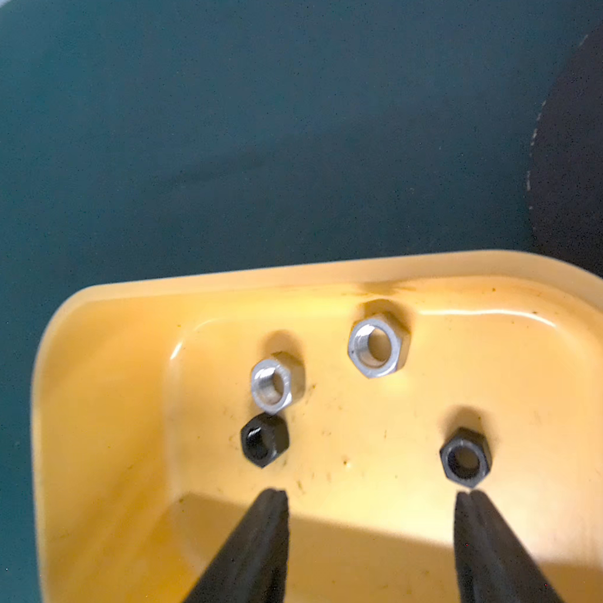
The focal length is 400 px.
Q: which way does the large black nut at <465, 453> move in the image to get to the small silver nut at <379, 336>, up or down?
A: Up.
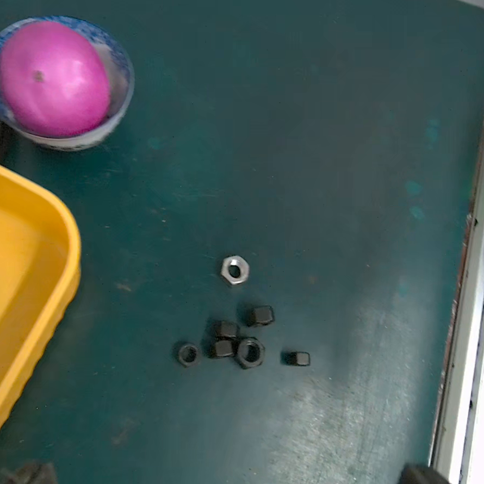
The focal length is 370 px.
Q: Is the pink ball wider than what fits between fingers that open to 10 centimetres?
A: No.
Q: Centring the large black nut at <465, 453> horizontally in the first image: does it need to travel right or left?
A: Left.
